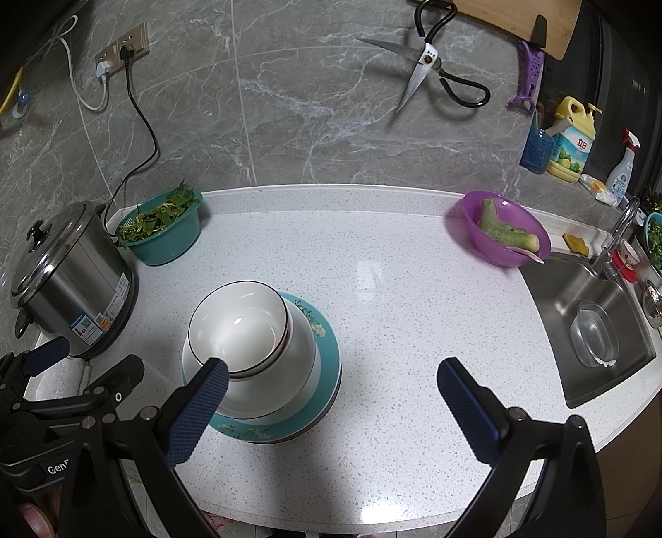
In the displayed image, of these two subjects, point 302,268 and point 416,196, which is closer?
point 302,268

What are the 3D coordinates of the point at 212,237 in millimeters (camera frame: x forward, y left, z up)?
(494, 255, 105)

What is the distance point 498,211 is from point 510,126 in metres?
0.202

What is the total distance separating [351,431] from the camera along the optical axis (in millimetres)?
268

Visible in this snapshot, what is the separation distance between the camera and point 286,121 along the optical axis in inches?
15.51

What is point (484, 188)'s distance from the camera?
1.556 feet

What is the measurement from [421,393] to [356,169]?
16.65 inches

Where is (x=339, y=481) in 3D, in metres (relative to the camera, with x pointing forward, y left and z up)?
(0.229, -0.010, -0.224)

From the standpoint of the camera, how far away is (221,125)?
38.9cm

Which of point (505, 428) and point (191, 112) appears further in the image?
point (191, 112)

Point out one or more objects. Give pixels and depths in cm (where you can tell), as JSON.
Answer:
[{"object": "sink", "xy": [592, 323]}, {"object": "purple bowl", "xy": [505, 232], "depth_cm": 42.7}]

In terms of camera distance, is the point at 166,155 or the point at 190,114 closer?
the point at 190,114

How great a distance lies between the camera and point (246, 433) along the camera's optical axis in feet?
0.773

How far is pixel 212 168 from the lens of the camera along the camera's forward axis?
0.464m

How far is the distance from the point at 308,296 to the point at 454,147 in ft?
1.347

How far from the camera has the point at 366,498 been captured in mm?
213

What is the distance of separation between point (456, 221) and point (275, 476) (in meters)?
0.599

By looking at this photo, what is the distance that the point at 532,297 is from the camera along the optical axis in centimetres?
38.9
